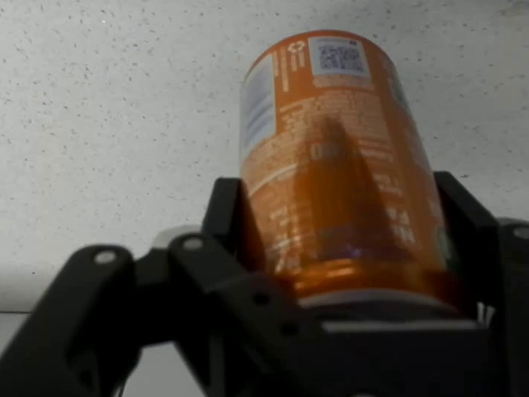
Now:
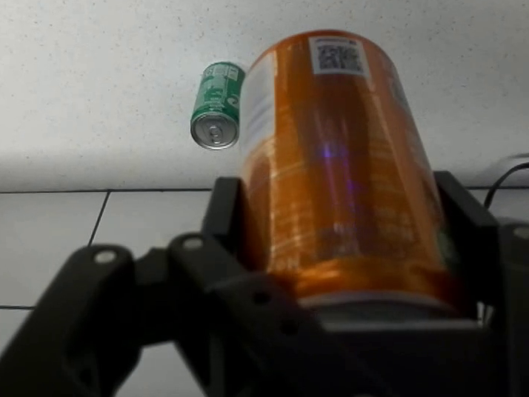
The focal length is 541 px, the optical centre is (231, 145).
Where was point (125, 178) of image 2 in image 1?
hidden
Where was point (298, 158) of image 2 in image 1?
moved
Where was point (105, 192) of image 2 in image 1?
hidden
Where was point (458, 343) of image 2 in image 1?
on the gripper
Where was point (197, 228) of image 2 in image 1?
hidden
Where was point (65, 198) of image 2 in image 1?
hidden
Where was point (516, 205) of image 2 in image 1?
out of view
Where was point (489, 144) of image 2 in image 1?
out of view
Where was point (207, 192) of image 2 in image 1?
hidden
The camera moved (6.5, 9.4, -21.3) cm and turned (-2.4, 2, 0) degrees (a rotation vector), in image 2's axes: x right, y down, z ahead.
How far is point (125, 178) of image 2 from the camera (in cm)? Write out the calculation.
Same point in image 1: hidden, so can't triangulate
Depth ≈ 79.9 cm
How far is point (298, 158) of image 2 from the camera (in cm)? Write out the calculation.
Same point in image 1: it moved, so can't triangulate
Depth ≈ 14.2 cm
